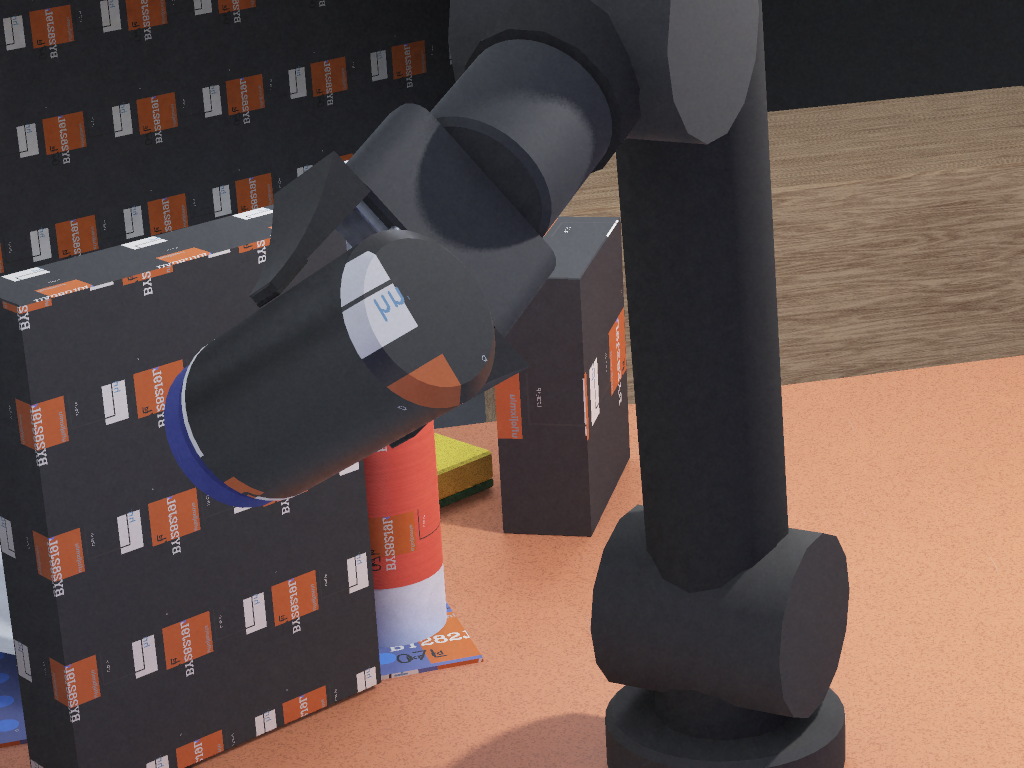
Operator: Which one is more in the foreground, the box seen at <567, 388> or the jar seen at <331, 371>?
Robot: jar
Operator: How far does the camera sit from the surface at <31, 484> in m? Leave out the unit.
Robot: 1.26
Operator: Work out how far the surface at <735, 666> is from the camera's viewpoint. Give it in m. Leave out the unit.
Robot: 1.25
